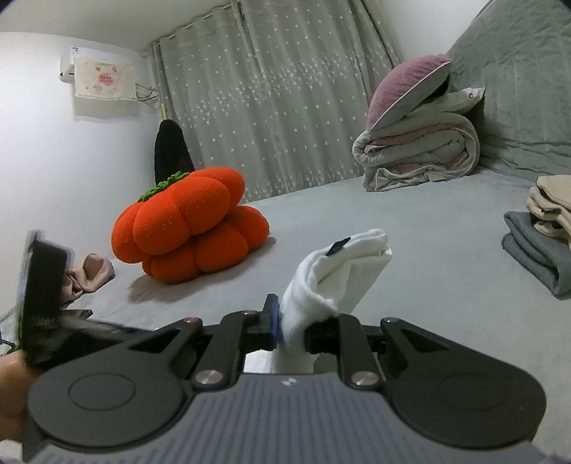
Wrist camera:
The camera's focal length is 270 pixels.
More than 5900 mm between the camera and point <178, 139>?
no
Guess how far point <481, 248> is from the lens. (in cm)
35.2 cm
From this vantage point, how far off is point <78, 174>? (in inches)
64.1 in
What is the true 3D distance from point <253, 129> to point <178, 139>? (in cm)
85.3 cm
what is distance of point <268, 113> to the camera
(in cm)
246.8 cm
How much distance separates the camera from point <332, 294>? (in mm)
114 mm
